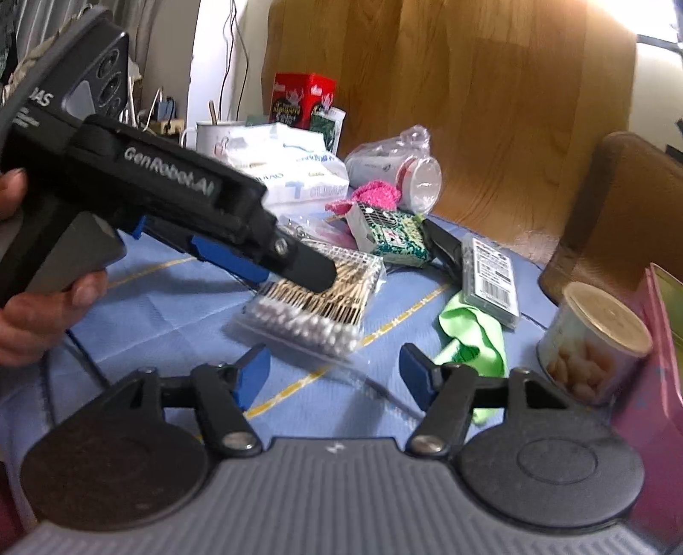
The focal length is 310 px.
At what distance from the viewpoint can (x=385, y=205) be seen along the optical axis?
0.314 meters

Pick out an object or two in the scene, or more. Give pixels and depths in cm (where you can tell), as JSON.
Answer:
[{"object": "white tissue pack", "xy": [290, 170], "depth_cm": 33.2}, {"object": "nut can", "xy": [593, 341], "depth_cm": 14.9}, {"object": "pink knit cloth", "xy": [375, 194], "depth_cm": 32.0}, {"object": "clear barcoded case", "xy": [491, 273]}, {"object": "green cloth", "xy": [474, 337], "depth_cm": 18.9}]

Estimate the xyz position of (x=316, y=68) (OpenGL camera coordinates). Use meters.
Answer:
(-0.035, 0.433, -0.570)

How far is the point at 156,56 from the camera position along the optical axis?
698mm

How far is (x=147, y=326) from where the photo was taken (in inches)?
7.06

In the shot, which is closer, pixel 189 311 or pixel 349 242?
pixel 189 311

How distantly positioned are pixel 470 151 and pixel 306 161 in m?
0.286

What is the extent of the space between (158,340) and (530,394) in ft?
0.630

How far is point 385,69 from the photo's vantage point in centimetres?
49.2

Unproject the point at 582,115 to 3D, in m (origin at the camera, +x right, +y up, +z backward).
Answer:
(0.365, 0.231, -0.314)

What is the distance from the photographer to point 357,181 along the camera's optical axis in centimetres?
49.7

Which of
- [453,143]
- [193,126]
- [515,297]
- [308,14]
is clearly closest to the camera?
[515,297]

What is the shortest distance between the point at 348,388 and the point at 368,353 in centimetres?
3.1

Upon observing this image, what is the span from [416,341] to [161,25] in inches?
43.02

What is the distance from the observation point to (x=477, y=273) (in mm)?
239

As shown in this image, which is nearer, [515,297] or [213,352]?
[213,352]

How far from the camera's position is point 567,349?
168 mm

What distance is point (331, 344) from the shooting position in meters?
0.157
